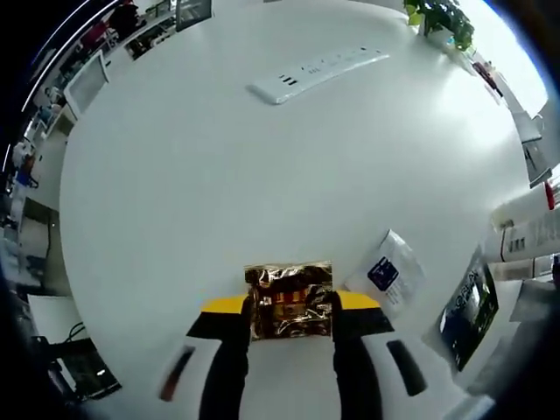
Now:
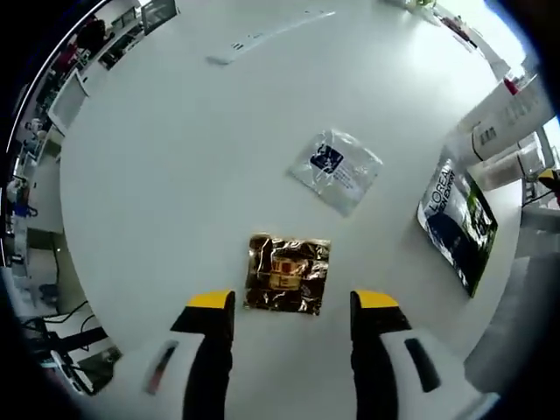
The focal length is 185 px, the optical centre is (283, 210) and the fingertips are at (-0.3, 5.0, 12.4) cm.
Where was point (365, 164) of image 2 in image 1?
[414, 279]
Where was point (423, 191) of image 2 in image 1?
[449, 296]
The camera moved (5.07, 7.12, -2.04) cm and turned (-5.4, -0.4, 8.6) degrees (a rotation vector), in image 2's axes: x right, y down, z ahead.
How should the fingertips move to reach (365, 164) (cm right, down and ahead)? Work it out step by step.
Same point in image 1: (414, 279)
Lens distortion: too large to triangulate
Depth ≈ 14.8 cm
Right of the camera ≈ 7.2 cm
Down from the camera ≈ -4.0 cm
Offset = (right, down, depth) - fingertips = (7.2, -4.0, 14.8) - (-0.3, 5.0, 12.4) = (7.5, -9.0, 2.4) cm
Would the fingertips close on that exact spot? no
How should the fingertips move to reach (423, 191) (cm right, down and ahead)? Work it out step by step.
Same point in image 1: (449, 296)
Lens distortion: too large to triangulate
Depth ≈ 14.0 cm
Right of the camera ≈ 13.4 cm
Down from the camera ≈ -1.8 cm
Offset = (right, down, depth) - fingertips = (13.4, -1.8, 14.0) - (-0.3, 5.0, 12.4) = (13.7, -6.8, 1.6) cm
Would the fingertips close on that exact spot? no
